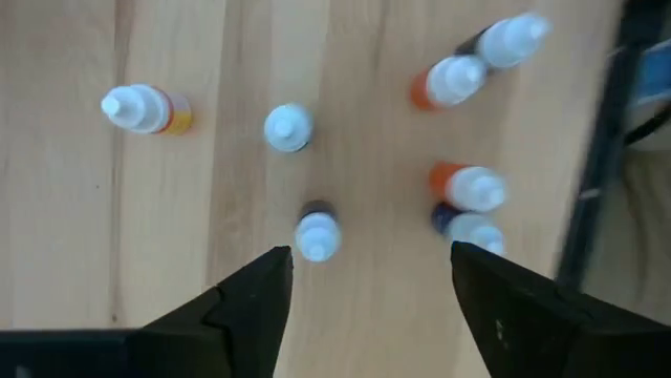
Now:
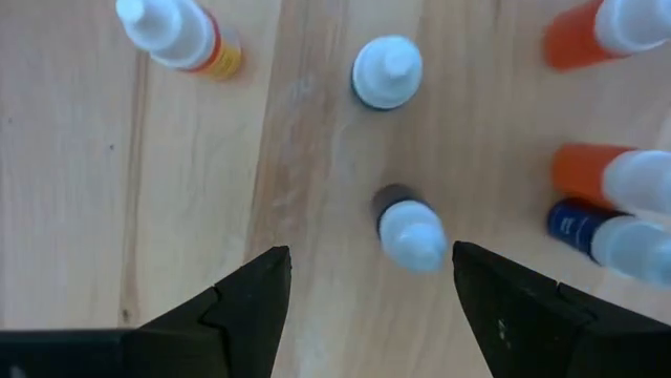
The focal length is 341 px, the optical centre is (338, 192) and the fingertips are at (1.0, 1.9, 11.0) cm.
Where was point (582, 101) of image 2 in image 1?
[442, 131]
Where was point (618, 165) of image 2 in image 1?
[455, 178]
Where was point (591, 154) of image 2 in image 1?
[446, 170]
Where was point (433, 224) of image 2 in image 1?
[335, 228]
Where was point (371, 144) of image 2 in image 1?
[294, 172]
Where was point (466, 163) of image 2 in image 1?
[365, 179]
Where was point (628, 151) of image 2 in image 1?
[463, 168]
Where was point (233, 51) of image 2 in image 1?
[184, 115]
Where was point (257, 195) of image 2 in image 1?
[212, 216]
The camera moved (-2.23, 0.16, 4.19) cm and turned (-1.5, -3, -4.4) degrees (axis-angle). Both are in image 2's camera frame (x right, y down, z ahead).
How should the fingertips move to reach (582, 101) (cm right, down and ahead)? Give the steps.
Same point in image 1: (442, 131)
Lens distortion: small
With the camera's turn undone = (442, 131) rotated by (1.5, 3, 4.4) degrees = (467, 130)
Parallax in x = 467 - 582 = -115 px
Pixels from centre = 467 - 338 = 129 px
Depth = (focal length × move right - pixels from centre × move ahead) / parallax = (341 × (-2.23) - 129 × 4.19) / (-115) = (-760.43 - 540.51) / (-115) = -1300.94 / (-115) = 11.3 cm
Right of the camera = (x - centre x) × depth / focal length = (582 - 338) × 11.3 / 341 = 8.1 cm
Down from the camera = (y - centre y) × depth / focal length = (101 - 192) × 11.3 / 341 = -3.0 cm
Offset = (right, down, depth) - fingertips = (8.1, -3.0, 11.3) - (1.0, 1.9, 11.0) = (7.1, -4.9, 0.3) cm
Between the fingers? no
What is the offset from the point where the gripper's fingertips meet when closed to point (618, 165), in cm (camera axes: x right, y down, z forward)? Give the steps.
Same point in image 1: (455, 178)
Lens distortion: small
With the camera's turn undone = (455, 178) rotated by (1.5, 3, 4.4) degrees = (477, 179)
Parallax in x = 477 - 618 = -141 px
Pixels from centre = 477 - 338 = 139 px
Depth = (focal length × move right - pixels from centre × move ahead) / parallax = (341 × (-2.23) - 139 × 4.19) / (-141) = (-760.43 - 582.41) / (-141) = -1342.84 / (-141) = 9.5 cm
Right of the camera = (x - centre x) × depth / focal length = (618 - 338) × 9.5 / 341 = 7.8 cm
Down from the camera = (y - centre y) × depth / focal length = (165 - 192) × 9.5 / 341 = -0.8 cm
Offset = (right, down, depth) - fingertips = (7.8, -0.8, 9.5) - (1.0, 1.9, 11.0) = (6.8, -2.7, -1.5) cm
Between the fingers? no
